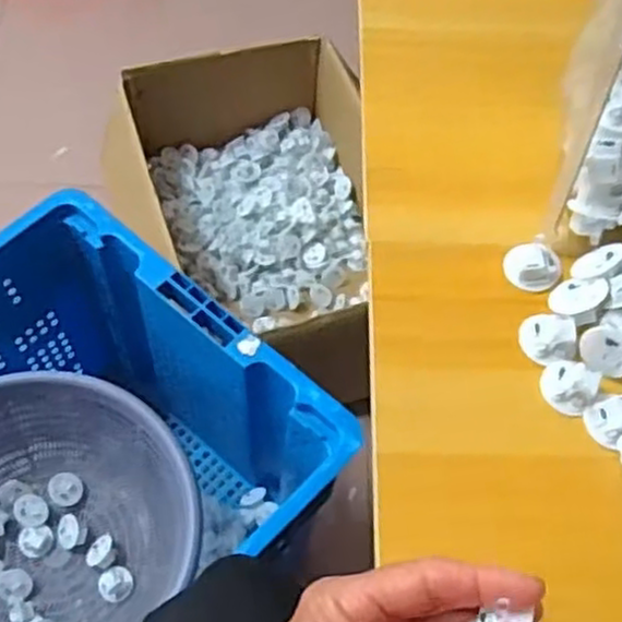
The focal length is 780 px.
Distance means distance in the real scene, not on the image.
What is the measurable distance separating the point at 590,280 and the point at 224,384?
1.323ft

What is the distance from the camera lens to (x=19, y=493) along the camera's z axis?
77.1 centimetres

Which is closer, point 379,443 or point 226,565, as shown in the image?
point 379,443

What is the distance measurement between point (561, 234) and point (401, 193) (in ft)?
0.34

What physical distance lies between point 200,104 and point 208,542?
64.6 centimetres

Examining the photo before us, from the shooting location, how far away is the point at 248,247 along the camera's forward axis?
109.3cm

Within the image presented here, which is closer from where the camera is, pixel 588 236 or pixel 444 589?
pixel 444 589

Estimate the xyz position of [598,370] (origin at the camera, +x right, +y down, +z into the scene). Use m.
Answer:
(0.160, 0.033, 0.434)

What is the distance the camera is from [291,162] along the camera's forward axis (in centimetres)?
116.7

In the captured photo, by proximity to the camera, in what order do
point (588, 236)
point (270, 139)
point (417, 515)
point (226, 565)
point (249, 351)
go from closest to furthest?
point (417, 515)
point (588, 236)
point (226, 565)
point (249, 351)
point (270, 139)

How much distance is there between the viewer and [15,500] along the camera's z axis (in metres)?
0.77

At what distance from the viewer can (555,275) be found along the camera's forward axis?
0.47 m

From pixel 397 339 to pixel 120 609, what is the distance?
18.27 inches

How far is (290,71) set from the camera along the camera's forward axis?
3.878 ft

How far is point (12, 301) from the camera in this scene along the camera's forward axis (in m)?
0.80

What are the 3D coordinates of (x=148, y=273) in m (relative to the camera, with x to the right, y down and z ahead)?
(-0.153, -0.034, 0.751)

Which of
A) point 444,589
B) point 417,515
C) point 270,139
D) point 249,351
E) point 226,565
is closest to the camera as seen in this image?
point 444,589

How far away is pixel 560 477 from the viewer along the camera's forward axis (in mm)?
416

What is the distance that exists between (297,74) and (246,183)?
0.594 ft

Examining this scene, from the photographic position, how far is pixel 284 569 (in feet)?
2.23

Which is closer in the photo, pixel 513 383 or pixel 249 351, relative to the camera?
pixel 513 383

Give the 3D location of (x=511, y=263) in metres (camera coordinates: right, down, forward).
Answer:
(0.120, -0.028, 0.474)

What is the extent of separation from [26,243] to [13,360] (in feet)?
0.48
